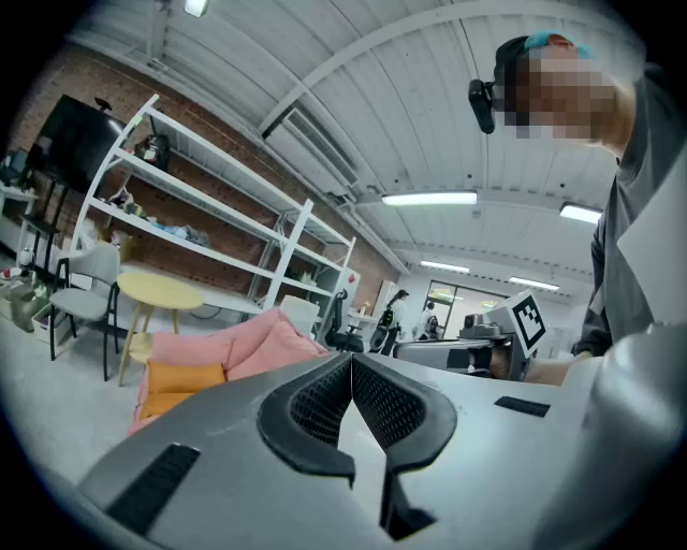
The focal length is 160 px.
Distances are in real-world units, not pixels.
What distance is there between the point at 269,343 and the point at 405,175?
2456mm

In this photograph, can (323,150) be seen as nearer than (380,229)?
Yes

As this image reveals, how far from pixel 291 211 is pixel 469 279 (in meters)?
5.396

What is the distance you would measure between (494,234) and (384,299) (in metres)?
3.221

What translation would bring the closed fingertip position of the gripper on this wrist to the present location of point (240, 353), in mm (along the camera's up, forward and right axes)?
(-374, 624, -586)

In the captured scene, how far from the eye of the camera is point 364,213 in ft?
11.034

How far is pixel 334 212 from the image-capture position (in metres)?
3.025

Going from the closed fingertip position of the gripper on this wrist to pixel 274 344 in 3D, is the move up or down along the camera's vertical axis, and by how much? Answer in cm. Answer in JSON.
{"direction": "down", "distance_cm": 29.7}

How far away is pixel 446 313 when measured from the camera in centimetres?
476.7

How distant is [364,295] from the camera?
4374 millimetres

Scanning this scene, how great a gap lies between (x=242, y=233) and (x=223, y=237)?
0.801 ft

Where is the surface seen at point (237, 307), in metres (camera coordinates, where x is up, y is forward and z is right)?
(-0.334, 1.457, -1.126)

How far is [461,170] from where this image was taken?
1.521 metres

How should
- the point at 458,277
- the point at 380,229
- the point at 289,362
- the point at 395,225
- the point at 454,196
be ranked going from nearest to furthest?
the point at 289,362 < the point at 454,196 < the point at 395,225 < the point at 380,229 < the point at 458,277

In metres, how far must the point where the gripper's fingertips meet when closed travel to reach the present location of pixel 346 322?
2.674

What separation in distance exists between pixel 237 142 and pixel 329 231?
1768 millimetres

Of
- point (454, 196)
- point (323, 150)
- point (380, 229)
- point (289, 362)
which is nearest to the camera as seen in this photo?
point (289, 362)

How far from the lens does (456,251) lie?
10.931 ft

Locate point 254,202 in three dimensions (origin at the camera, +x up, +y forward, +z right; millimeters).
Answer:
(982, 1910, -1255)

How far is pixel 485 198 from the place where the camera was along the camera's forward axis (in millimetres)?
1527

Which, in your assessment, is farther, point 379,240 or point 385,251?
point 385,251

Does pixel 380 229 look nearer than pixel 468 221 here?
No

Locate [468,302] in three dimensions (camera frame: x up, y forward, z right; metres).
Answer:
(-0.863, 4.407, 3.803)

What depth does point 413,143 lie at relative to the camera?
4.794 ft

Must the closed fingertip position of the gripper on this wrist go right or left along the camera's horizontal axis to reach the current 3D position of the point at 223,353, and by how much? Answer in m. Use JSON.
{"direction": "left", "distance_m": 0.663}

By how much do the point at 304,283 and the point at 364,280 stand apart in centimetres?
228.0

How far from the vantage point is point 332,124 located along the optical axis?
60.33 inches
